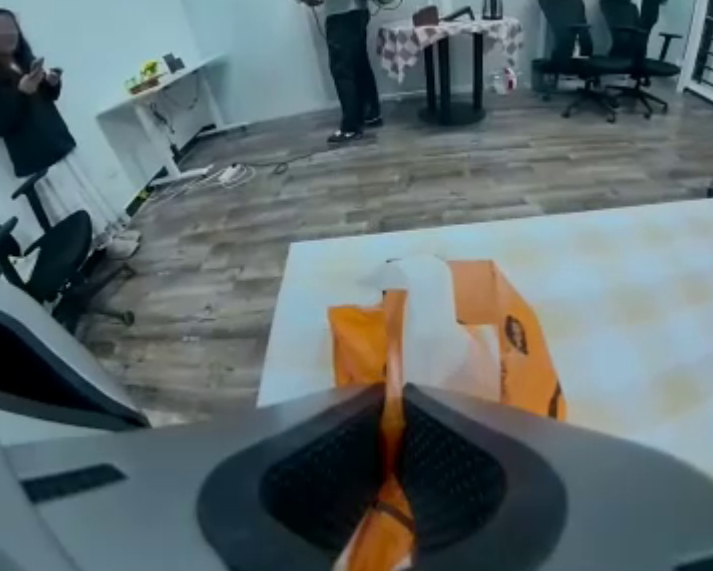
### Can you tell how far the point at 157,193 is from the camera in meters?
2.18 m.

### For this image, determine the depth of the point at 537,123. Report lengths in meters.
The depth is 1.80 m.

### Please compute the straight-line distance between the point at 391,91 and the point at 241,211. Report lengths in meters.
Close to 1.71 m.

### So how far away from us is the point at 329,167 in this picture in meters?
About 1.87 m from the camera.

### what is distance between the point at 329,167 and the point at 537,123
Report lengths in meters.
About 1.60 m apart.

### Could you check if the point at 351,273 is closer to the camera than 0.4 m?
Yes.

